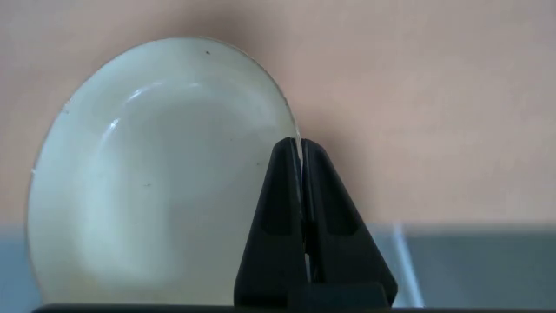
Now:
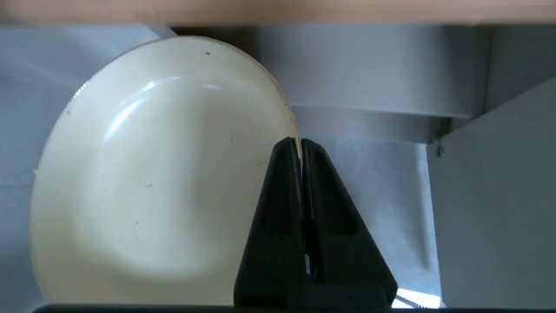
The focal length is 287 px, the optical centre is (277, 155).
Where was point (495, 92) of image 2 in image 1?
hidden
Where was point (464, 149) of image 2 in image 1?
hidden
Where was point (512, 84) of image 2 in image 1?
hidden
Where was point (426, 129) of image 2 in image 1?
hidden
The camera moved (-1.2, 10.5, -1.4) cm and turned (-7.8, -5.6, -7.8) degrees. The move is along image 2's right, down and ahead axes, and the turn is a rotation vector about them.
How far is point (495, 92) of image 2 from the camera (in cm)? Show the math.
In image 1: hidden, so can't triangulate
Depth ≈ 44.2 cm
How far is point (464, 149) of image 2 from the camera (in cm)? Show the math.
In image 1: hidden, so can't triangulate
Depth ≈ 52.5 cm
